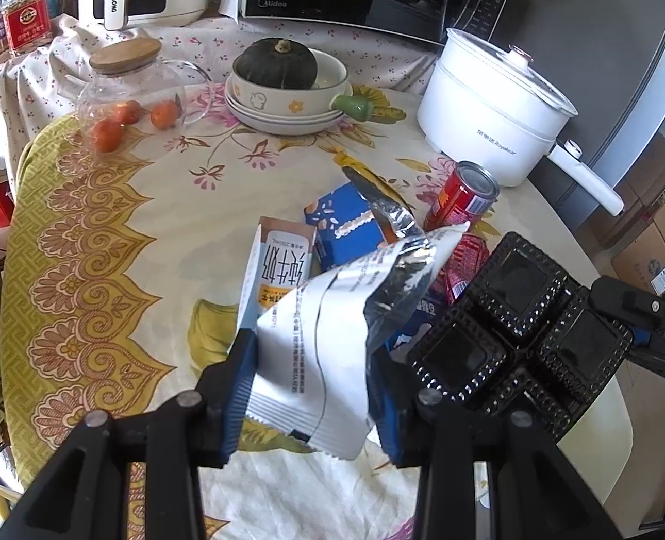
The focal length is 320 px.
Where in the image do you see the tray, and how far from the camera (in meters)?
[518,337], 0.137 meters

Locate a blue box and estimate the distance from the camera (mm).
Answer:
[348,228], 262 mm

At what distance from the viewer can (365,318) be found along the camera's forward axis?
88 millimetres

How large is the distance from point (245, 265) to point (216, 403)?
0.198m

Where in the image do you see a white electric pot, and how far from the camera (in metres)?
[492, 99], 0.322 metres

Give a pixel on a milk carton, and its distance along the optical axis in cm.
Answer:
(275, 264), 23.0 cm

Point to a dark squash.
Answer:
[279,66]

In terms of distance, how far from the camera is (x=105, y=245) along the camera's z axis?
0.760ft

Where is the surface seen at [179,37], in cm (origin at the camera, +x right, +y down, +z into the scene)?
(-21.7, -34.0, 32.8)

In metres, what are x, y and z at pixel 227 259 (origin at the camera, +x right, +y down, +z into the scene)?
(-0.089, -0.008, 0.260)

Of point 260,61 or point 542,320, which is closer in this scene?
point 542,320

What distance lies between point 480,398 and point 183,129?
40.5cm

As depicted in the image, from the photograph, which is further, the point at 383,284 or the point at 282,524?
the point at 282,524

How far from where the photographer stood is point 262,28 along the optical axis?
37.6 cm

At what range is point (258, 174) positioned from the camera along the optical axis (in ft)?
1.061

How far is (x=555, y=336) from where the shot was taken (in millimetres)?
129

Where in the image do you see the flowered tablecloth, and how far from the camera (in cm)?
[115, 254], 22.9 cm

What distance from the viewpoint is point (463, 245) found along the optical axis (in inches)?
10.88

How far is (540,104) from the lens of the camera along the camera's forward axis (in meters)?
0.293

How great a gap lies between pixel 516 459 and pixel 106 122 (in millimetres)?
432

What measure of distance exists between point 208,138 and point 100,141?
0.137 metres

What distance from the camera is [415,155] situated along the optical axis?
41.5cm
